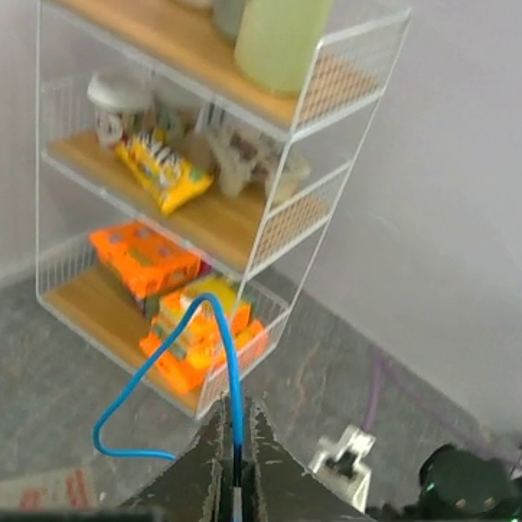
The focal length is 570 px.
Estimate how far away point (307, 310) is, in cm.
94.3
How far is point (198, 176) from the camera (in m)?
0.617
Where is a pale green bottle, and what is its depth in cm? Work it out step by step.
Pixel: (281, 32)
Endpoints: (241, 27), (315, 45)
Size in the image = √((315 − 241)² + (45 − 27)²) = 76 px
Actual size ≈ 6.6 cm
Depth = focal length × actual size ÷ size in the image = 570 × 6.6 ÷ 76 = 49.5 cm
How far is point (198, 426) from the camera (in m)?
0.737
